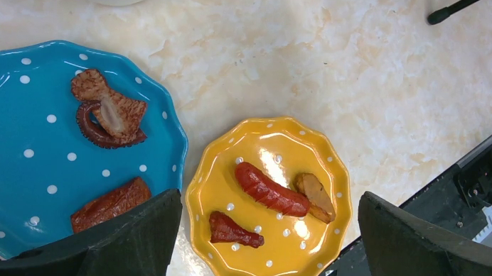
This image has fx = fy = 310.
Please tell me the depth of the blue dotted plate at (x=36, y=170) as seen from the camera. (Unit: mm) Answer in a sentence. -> The blue dotted plate at (x=36, y=170) sits 270mm from the camera.
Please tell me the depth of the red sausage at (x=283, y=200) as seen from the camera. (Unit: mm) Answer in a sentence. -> The red sausage at (x=283, y=200) sits 324mm from the camera.
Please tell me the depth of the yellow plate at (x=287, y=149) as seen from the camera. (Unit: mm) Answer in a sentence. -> The yellow plate at (x=287, y=149) sits 361mm from the camera.
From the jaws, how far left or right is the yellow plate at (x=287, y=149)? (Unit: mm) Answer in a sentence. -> Lining my fingers up with the yellow plate at (x=287, y=149) takes a sideways move of 24mm right.
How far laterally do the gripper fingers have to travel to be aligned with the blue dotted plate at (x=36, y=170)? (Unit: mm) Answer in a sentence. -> Compared with the fingertips, the blue dotted plate at (x=36, y=170) sits off to the side by 205mm left.
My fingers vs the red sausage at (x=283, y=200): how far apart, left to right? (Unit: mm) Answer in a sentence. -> Measured sideways from the fingers, the position of the red sausage at (x=283, y=200) is 17mm right.
